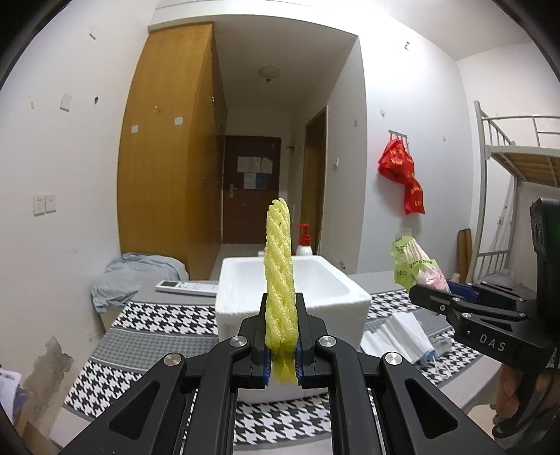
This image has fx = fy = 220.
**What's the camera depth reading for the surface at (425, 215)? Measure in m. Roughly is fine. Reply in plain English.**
Somewhere near 1.6 m.

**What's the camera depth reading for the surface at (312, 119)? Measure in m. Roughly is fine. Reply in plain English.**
Somewhere near 2.5 m.

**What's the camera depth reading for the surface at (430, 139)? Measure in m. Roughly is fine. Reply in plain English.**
Somewhere near 1.5 m.

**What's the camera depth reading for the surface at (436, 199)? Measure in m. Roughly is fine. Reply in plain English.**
Somewhere near 1.6 m.

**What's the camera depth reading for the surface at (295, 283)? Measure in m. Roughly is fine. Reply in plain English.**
Somewhere near 0.4 m.

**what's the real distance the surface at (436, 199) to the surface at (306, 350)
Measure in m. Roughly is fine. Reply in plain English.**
It comes to 2.2 m.

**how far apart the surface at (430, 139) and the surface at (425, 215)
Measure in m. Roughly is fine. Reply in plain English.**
That's roughly 0.7 m.

